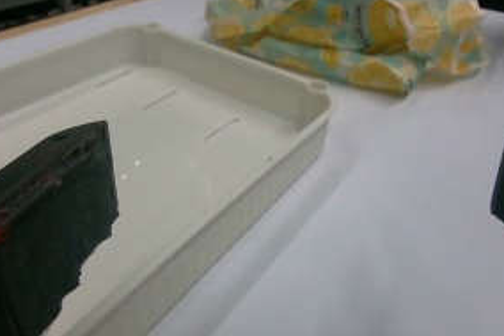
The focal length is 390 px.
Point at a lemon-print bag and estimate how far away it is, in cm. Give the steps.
Location: (368, 40)
Edges: (212, 29), (483, 15)
Span in the image = sqrt((483 - 212)^2 + (29 - 15)^2) = 271 px
Physical span ≈ 22.9 cm
Depth = focal length * physical span / span in the image = 390 * 22.9 / 271 = 33.0 cm
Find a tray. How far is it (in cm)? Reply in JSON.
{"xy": [217, 120], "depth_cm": 27.9}
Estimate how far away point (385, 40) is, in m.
0.339
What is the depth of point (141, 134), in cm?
26.5
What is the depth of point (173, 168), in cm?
23.9
